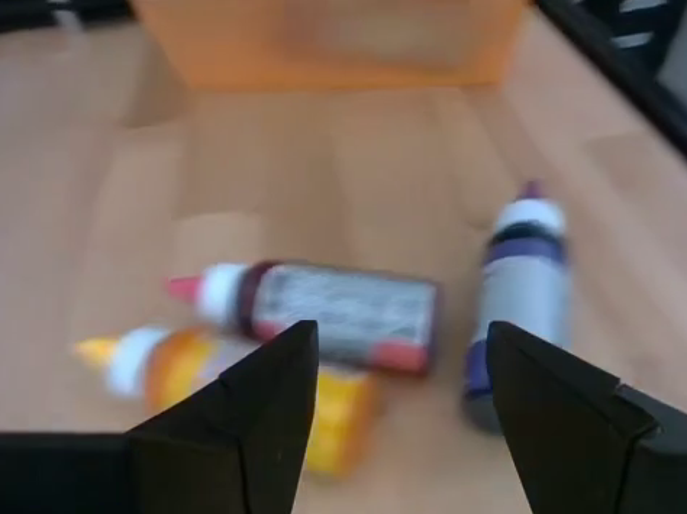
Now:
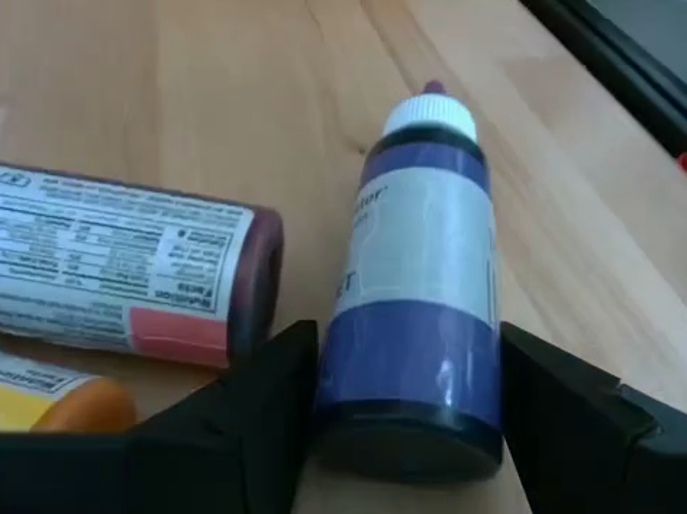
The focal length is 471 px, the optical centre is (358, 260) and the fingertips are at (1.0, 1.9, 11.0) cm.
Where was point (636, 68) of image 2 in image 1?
out of view
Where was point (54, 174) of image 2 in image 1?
[326, 269]
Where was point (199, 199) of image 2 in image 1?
[400, 280]
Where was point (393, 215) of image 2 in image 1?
[501, 288]
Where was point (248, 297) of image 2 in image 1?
[431, 333]
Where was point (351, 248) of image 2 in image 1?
[478, 302]
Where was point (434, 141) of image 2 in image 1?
[528, 236]
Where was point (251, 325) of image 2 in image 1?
[432, 348]
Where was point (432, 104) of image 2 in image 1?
[530, 211]
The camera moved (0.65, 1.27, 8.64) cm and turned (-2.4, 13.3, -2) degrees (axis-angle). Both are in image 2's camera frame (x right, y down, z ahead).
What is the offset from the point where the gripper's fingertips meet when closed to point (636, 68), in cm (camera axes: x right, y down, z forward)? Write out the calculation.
Match in image 1: out of view, so can't triangulate
Depth ≈ 21.6 cm
Right of the camera ≈ 13.0 cm
Down from the camera ≈ -8.9 cm
Offset = (right, down, depth) - fingertips = (13.0, -8.9, 21.6) - (1.0, 1.9, 11.0) = (12.0, -10.8, 10.6) cm
Would closing now pinch that exact spot? no
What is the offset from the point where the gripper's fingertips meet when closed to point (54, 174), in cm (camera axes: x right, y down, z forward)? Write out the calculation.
Match in image 1: (326, 269)
Lens distortion: small
Without the rotation = (326, 269) rotated by (2.4, -13.3, 2) degrees = (212, 246)
Disparity in x = 212 - 54 = 158 px
Pixels from centre = 212 - 358 = -146 px
Depth = (focal length × move right - pixels from centre × move ahead) / disparity = (471 × 0.65 - (-146) × 8.64) / 158 = (306.15 - (-1261.44)) / 158 = 1567.59 / 158 = 9.9 cm
Right of the camera = (x - centre x) × depth / focal length = (54 - 358) × 9.9 / 471 = -6.4 cm
Down from the camera = (y - centre y) × depth / focal length = (174 - 260) × 9.9 / 471 = -1.8 cm
Offset = (right, down, depth) - fingertips = (-6.4, -1.8, 9.9) - (1.0, 1.9, 11.0) = (-7.4, -3.7, -1.1) cm
Would closing now pinch that exact spot? no
